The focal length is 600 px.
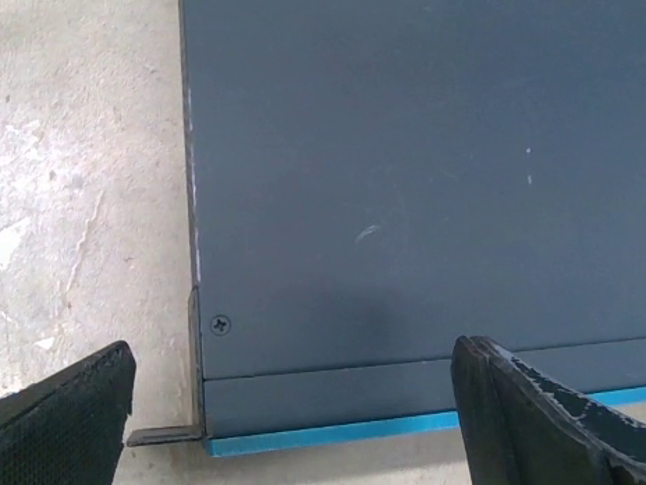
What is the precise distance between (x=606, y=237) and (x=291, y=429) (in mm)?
125

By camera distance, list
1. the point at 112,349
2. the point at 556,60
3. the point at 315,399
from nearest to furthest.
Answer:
the point at 112,349
the point at 315,399
the point at 556,60

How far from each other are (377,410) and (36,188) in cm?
13.5

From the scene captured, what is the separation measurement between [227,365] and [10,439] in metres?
0.080

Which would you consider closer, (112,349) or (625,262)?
(112,349)

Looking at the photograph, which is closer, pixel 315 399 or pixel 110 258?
pixel 315 399

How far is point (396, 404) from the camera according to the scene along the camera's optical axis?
0.563 ft

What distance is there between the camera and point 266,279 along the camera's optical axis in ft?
0.561

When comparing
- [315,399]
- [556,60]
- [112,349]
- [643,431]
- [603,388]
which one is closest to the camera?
[643,431]

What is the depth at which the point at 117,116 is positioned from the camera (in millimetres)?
217

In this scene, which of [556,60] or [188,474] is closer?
[188,474]

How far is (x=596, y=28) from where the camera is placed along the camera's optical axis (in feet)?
0.735

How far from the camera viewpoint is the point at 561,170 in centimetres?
20.5

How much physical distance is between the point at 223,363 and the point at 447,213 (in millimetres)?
83

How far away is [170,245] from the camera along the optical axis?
21.0 cm

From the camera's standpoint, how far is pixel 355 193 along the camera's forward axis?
0.184 metres

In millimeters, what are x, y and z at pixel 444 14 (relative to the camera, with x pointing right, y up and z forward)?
(43, 79, 208)

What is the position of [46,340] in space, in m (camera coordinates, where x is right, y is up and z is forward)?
(-0.089, -0.032, 0.193)

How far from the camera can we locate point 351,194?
184 mm

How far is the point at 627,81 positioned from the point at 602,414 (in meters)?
0.170

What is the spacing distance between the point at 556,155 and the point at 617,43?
0.058 m

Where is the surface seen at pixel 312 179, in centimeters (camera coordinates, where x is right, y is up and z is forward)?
(-0.3, 1.9, 18.2)

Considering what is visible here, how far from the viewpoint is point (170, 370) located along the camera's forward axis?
0.657ft
